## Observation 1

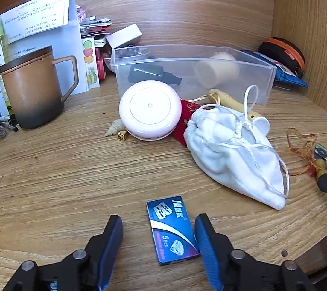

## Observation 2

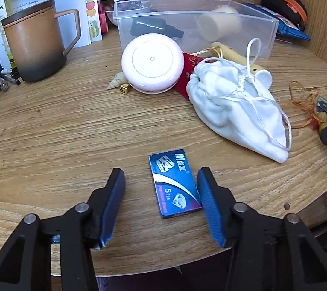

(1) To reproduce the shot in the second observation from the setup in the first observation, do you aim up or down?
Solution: down
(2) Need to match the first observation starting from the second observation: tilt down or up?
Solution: up
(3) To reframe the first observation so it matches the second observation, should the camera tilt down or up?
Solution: down
